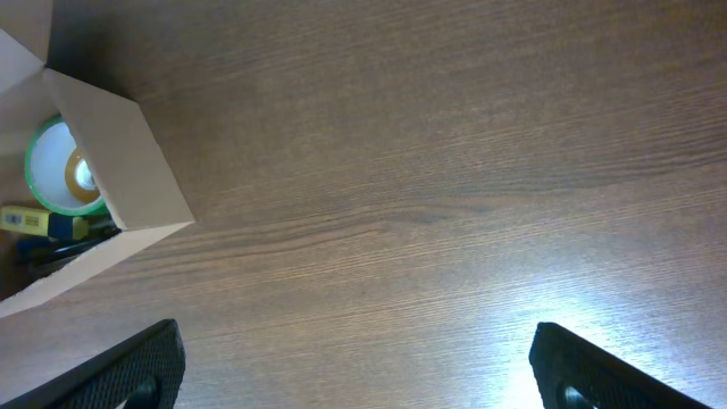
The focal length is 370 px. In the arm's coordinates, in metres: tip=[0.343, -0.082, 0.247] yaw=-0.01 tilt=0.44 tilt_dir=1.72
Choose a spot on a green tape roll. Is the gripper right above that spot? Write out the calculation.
Green tape roll: at (51, 148)
Going straight down, the gripper lands at: (380, 241)
Error right in the image ≈ -0.305 m
Error up in the image ≈ 0.085 m
Image right, in the arm's axes = (cos(yaw), sin(yaw)) = (cos(-0.01), sin(-0.01)) = (1.000, -0.010)
Image up, in the arm's axes = (-sin(yaw), cos(yaw)) = (0.010, 1.000)
Move = error right × image right + error up × image up = -0.305 × (1.000, -0.010) + 0.085 × (0.010, 1.000) = (-0.304, 0.088) m
Goal = tip + move = (0.343, -0.082) + (-0.304, 0.088) = (0.039, 0.006) m
Distance to move = √((-0.304)² + 0.088²) = 0.316 m
Lined up (within 0.02 m)? 0.316 ≥ 0.02, so no
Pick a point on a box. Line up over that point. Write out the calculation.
Box: at (150, 211)
Going straight down, the gripper lands at: (380, 241)
Error right in the image ≈ -0.193 m
Error up in the image ≈ 0.027 m
Image right, in the arm's axes = (cos(yaw), sin(yaw)) = (cos(-0.01), sin(-0.01)) = (1.000, -0.010)
Image up, in the arm's axes = (-sin(yaw), cos(yaw)) = (0.010, 1.000)
Move = error right × image right + error up × image up = -0.193 × (1.000, -0.010) + 0.027 × (0.010, 1.000) = (-0.193, 0.029) m
Goal = tip + move = (0.343, -0.082) + (-0.193, 0.029) = (0.150, -0.053) m
Distance to move = √((-0.193)² + 0.029²) = 0.195 m
Lined up to begin with (within 0.02 m)? 0.195 ≥ 0.02, so no
